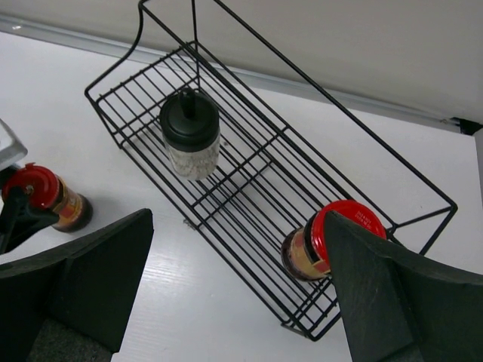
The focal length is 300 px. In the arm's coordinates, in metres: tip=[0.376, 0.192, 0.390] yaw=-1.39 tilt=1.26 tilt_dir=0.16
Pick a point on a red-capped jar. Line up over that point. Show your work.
Red-capped jar: at (47, 191)
Where the gripper would land: (228, 275)
Offset right in the image ≈ -0.240 m
Offset up in the image ≈ 0.088 m
Image right, in the arm's axes = (cos(yaw), sin(yaw)) = (cos(-1.39), sin(-1.39)) = (0.180, -0.984)
Image up, in the arm's axes = (-sin(yaw), cos(yaw)) = (0.984, 0.180)
Move = offset right × image right + offset up × image up = -0.240 × (0.180, -0.984) + 0.088 × (0.984, 0.180) = (0.043, 0.252) m
Goal = tip + move = (0.376, 0.192) + (0.043, 0.252) = (0.419, 0.444) m
Length of the move = √(0.043² + 0.252²) = 0.256 m
Lined up before the move (within 0.02 m)? 0.256 ≥ 0.02, so no
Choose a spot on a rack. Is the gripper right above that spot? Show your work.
Rack: at (269, 184)
Where the gripper would land: (228, 275)
Offset right in the image ≈ 0.070 m
Offset up in the image ≈ 0.164 m
Image right, in the arm's axes = (cos(yaw), sin(yaw)) = (cos(-1.39), sin(-1.39)) = (0.180, -0.984)
Image up, in the arm's axes = (-sin(yaw), cos(yaw)) = (0.984, 0.180)
Move = offset right × image right + offset up × image up = 0.070 × (0.180, -0.984) + 0.164 × (0.984, 0.180) = (0.174, -0.039) m
Goal = tip + move = (0.376, 0.192) + (0.174, -0.039) = (0.550, 0.153) m
Length of the move = √(0.174² + (-0.039)²) = 0.178 m
Lined up (within 0.02 m)? 0.178 ≥ 0.02, so no
